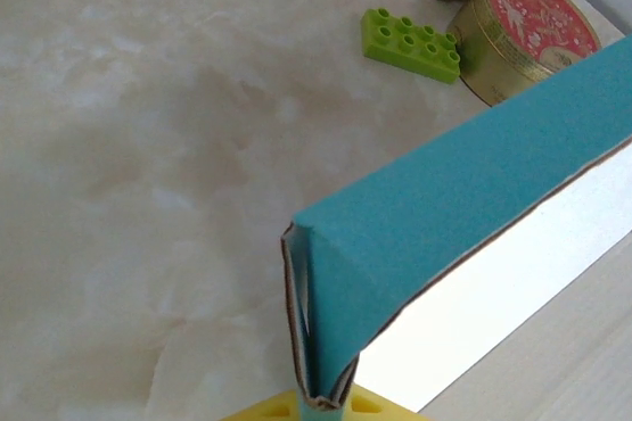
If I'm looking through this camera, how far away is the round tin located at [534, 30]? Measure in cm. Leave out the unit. 27.5
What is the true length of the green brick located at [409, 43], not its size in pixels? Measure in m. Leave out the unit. 0.066
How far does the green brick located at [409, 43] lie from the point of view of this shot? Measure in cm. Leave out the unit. 26.9
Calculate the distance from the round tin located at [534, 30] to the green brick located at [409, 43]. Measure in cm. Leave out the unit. 8.1
